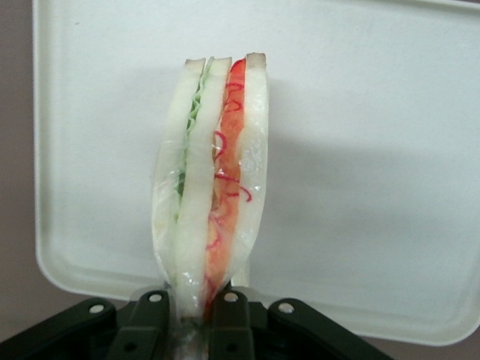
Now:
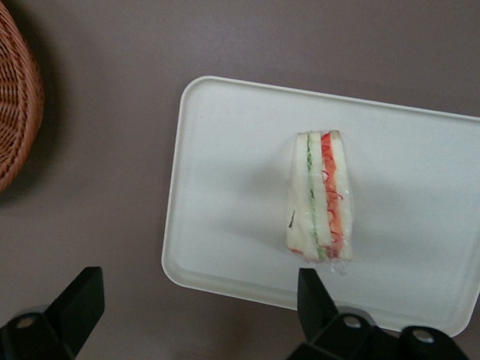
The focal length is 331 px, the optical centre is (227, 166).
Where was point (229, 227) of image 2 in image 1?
[138, 202]
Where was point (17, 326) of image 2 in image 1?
on the gripper
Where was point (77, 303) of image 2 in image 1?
on the gripper
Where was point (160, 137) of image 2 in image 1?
[14, 61]
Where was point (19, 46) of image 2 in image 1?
out of view
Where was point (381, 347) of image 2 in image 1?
on the gripper
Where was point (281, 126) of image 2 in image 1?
[206, 35]
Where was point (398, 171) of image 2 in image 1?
[391, 104]
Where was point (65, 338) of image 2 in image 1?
on the gripper
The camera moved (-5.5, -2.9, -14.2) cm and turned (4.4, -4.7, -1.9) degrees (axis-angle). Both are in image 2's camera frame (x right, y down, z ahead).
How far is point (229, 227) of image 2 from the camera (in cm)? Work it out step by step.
Match in image 1: (138, 202)
Lens distortion: small
With the camera's turn undone = (138, 202) rotated by (-4.4, 4.7, 1.9) degrees = (164, 225)
Disparity in x = 164 - 229 = -65 px
Pixels from centre = 164 - 227 = -63 px
Depth = (focal length * move right - pixels from centre * move ahead) / disparity = (331 * (-5.5) - (-63) * (-14.2)) / (-65) = (-1820.5 - 894.6) / (-65) = -2715.1 / (-65) = 41.8 cm
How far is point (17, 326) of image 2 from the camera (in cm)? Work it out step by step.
Match in image 1: it moves with the camera, so can't triangulate
Depth by eye: about 10.1 cm
